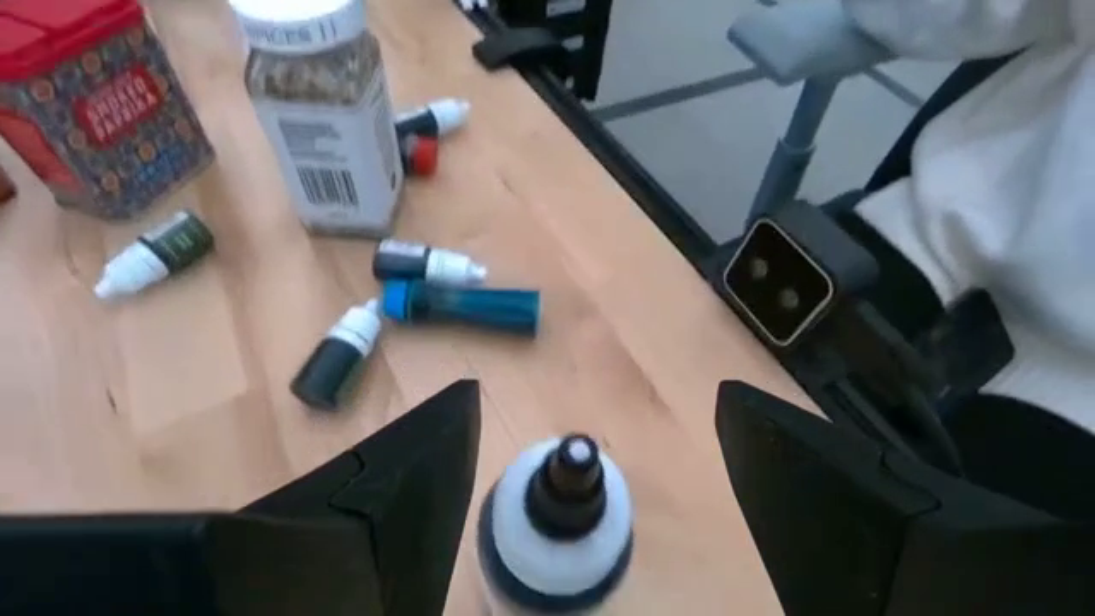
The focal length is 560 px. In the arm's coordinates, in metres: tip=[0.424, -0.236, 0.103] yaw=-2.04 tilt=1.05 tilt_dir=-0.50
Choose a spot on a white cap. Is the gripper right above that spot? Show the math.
White cap: pixel (291, 26)
Going straight down, the gripper lands at: (564, 564)
Gap right in the image ≈ -0.098 m
Gap up in the image ≈ 0.133 m
Image right, in the arm's axes = (cos(yaw), sin(yaw)) = (cos(-2.04), sin(-2.04)) = (-0.452, -0.892)
Image up, in the arm's axes = (-sin(yaw), cos(yaw)) = (0.892, -0.452)
Move = gap right · image right + gap up · image up = -0.098 · (-0.452, -0.892) + 0.133 · (0.892, -0.452) = (0.163, 0.027) m
New position = tip + move = (0.424, -0.236) + (0.163, 0.027) = (0.587, -0.209) m
Distance to move = √(0.163² + 0.027²) = 0.165 m
Lined up (within 0.02 m)? 0.165 ≥ 0.02, so no
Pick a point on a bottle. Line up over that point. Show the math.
Bottle: pixel (313, 74)
Going straight down, the gripper lands at: (564, 564)
Gap right in the image ≈ -0.094 m
Gap up in the image ≈ 0.133 m
Image right, in the arm's axes = (cos(yaw), sin(yaw)) = (cos(-2.04), sin(-2.04)) = (-0.452, -0.892)
Image up, in the arm's axes = (-sin(yaw), cos(yaw)) = (0.892, -0.452)
Move = gap right · image right + gap up · image up = -0.094 · (-0.452, -0.892) + 0.133 · (0.892, -0.452) = (0.161, 0.024) m
New position = tip + move = (0.424, -0.236) + (0.161, 0.024) = (0.585, -0.212) m
Distance to move = √(0.161² + 0.024²) = 0.163 m
Lined up before moving (within 0.02 m)? 0.163 ≥ 0.02, so no
